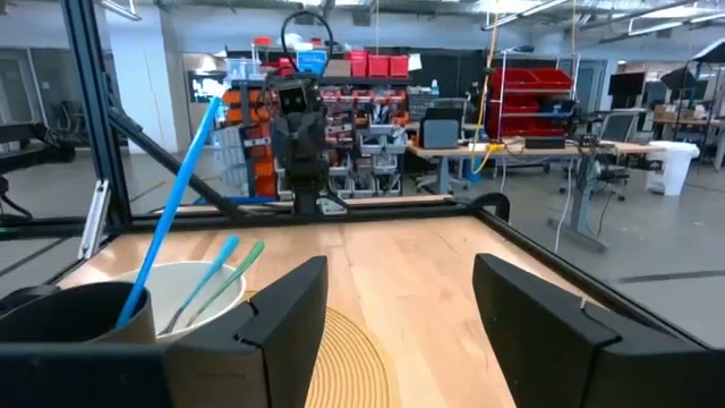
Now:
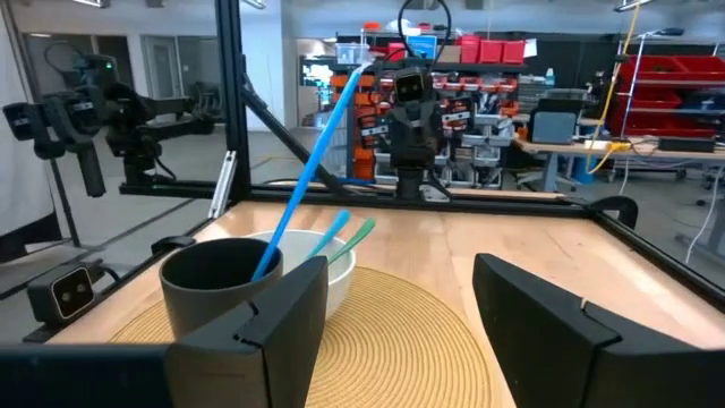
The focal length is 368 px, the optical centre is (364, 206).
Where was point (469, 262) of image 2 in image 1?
[368, 271]
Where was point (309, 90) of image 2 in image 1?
[202, 106]
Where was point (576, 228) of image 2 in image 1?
[461, 225]
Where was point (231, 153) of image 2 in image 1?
[103, 182]
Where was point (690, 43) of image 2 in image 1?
[539, 58]
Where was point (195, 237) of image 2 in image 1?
[59, 284]
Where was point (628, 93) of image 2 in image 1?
[499, 100]
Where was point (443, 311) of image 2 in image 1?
[343, 323]
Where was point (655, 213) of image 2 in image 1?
[531, 202]
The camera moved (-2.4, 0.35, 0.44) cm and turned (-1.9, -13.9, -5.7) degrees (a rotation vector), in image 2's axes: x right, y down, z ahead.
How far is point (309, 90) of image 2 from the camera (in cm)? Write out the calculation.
Match in image 1: (202, 106)
Lens distortion: small
With the camera's turn undone = (202, 106) rotated by (1.9, 13.9, 5.7) degrees = (309, 90)
Disparity in x = 309 - 309 = 0 px, too small to triangulate
Depth by eye: about 506.1 cm
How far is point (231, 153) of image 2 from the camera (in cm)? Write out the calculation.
Match in image 1: (103, 182)
Lens distortion: small
With the camera's turn undone = (103, 182) rotated by (1.9, 13.9, 5.7) degrees = (222, 155)
Disparity in x = 222 - 231 = -9 px, too small to triangulate
Depth by eye: about 74.9 cm
